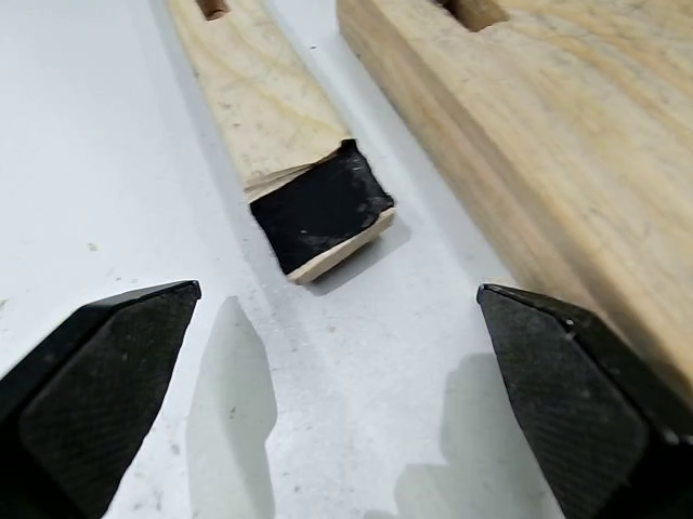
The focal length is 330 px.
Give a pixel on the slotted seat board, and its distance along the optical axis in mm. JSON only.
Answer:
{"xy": [519, 120], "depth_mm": 93}

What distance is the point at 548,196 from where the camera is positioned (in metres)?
0.083

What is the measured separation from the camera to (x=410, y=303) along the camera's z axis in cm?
10.6

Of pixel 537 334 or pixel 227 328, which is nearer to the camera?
pixel 537 334

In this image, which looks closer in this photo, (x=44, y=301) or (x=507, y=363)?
(x=507, y=363)

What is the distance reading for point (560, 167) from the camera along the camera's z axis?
0.086 metres

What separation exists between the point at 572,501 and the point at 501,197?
0.075 m

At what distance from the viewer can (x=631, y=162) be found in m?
0.086

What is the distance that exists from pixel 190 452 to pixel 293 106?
4.47 inches

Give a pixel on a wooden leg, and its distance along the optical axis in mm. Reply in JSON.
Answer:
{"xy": [261, 97], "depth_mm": 114}

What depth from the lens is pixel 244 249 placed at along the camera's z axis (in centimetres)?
12.0

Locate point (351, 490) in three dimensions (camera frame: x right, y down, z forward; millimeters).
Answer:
(1, 57, 88)

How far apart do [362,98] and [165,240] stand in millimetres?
99

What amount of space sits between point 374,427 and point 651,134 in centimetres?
11.2

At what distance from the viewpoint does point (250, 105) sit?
0.369 feet

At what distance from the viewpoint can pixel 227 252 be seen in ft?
0.391

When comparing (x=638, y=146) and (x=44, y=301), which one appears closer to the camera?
(x=638, y=146)

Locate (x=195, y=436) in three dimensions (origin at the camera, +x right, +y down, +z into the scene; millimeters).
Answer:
(-45, 47, 98)

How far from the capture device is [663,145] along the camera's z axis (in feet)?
0.286
